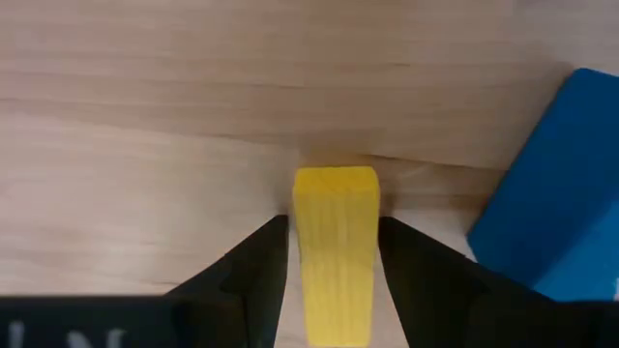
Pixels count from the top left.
To touch the blue block at 555,209 and then the yellow bar block at 335,253, should the gripper travel to the right or left? left
Would someone who claims the blue block at 555,209 lies left of the image centre be mistaken? yes
